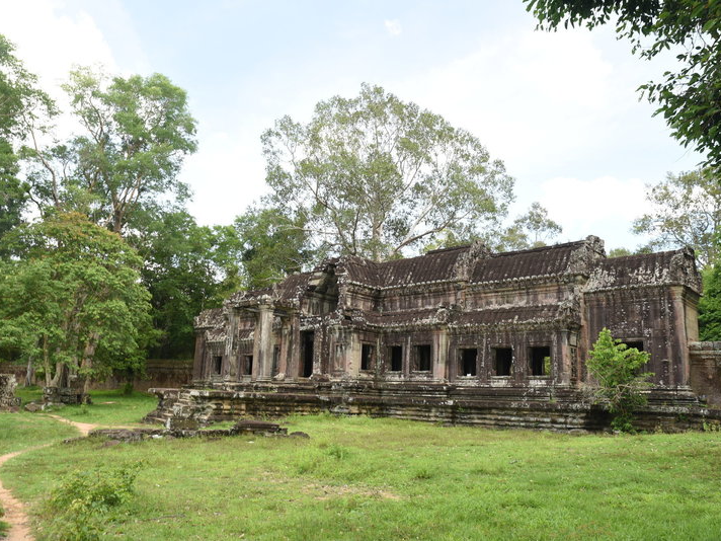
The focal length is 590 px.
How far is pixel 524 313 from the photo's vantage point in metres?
20.7

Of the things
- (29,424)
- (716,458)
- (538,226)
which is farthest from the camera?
(538,226)

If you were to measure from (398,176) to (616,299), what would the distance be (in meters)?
18.2

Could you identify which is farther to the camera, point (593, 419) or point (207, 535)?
point (593, 419)

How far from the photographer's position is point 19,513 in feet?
25.9

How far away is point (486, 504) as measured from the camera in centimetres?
745

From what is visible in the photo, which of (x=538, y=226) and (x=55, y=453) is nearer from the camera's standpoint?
(x=55, y=453)

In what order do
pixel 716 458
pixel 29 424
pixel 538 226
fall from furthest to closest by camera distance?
pixel 538 226 > pixel 29 424 > pixel 716 458

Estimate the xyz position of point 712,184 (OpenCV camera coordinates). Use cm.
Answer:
(1970, -479, 3283)

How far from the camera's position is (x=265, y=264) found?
40269 mm

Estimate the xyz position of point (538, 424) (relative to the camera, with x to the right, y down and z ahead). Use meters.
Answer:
(5.25, 4.56, 17.38)

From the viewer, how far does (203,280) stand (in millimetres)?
39599

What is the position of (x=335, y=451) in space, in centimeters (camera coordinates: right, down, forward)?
(-48, 350, 1146)

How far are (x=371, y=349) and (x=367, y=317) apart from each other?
4.29 feet

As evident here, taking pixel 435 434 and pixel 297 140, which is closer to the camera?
pixel 435 434

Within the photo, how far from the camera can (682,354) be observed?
57.9 feet

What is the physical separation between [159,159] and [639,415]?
31050 millimetres

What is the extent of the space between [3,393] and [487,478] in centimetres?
2353

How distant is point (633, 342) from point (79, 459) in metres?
16.2

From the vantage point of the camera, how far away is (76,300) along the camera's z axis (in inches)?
1109

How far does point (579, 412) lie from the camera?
54.1ft

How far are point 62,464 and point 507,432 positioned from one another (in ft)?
36.7

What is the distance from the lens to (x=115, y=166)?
114 feet
